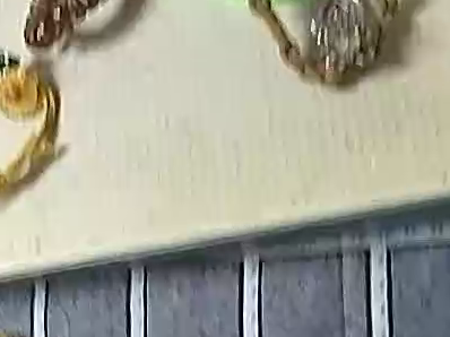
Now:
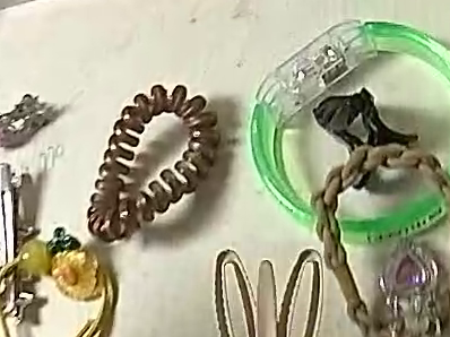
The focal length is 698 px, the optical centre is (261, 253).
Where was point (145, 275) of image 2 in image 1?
[85, 80]
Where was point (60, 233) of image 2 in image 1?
[0, 57]
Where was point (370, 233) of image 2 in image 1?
out of view
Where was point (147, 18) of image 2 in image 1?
out of view
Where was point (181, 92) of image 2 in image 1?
out of view
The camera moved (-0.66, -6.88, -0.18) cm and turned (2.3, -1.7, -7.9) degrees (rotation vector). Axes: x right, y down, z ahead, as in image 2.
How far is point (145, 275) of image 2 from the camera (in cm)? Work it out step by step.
Match in image 1: (85, 80)
Lens distortion: too large to triangulate
Depth ~ 24.7 cm
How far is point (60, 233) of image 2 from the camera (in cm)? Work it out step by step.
Match in image 1: (0, 57)
Lens distortion: too large to triangulate
Depth ~ 25.0 cm
